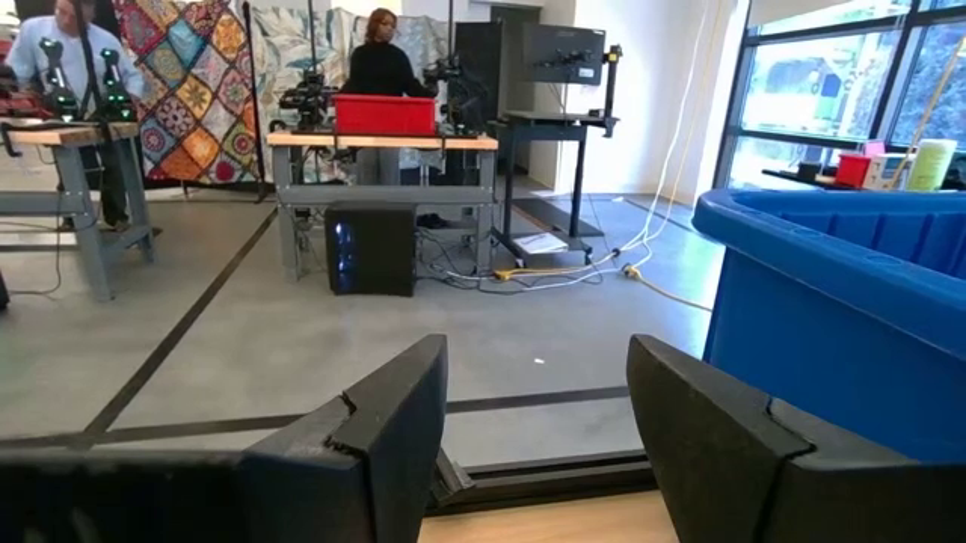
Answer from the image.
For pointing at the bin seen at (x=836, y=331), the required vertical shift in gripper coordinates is down.
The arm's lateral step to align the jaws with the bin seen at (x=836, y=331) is 11.6 cm right.
